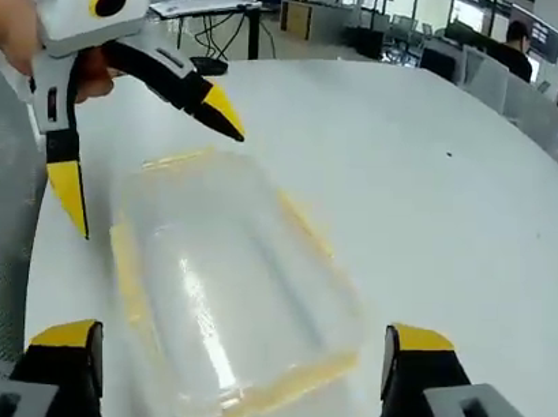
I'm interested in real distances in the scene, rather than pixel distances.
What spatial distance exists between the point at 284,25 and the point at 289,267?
520.0 cm

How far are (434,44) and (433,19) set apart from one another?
1.264 metres

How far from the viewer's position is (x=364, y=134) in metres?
0.433

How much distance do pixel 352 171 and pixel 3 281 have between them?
1.333ft

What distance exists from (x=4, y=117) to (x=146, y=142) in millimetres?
210

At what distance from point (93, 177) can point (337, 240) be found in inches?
10.90

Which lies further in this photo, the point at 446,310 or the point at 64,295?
the point at 446,310

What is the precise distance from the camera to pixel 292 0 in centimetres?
401.3

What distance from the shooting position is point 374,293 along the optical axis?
23.0 centimetres

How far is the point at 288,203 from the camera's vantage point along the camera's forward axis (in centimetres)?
29.5

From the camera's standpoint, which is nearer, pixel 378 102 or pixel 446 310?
pixel 446 310

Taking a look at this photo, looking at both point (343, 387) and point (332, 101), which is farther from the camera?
point (332, 101)

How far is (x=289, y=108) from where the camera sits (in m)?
0.465

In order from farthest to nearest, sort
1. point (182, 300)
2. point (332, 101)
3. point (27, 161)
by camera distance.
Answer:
point (332, 101), point (27, 161), point (182, 300)

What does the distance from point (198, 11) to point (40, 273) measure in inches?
25.70

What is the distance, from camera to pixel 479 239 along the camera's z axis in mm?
294

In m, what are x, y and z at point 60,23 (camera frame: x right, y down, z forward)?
(-0.127, -0.111, 0.108)

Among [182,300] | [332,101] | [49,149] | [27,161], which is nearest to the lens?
[49,149]

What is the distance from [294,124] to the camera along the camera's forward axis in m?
0.424

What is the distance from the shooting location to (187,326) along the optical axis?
0.617 ft

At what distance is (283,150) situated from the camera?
0.366m

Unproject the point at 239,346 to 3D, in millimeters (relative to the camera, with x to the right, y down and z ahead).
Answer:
(-25, 97, 184)

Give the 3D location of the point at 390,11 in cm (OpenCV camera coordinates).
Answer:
(228.5, -362.5, 422.9)
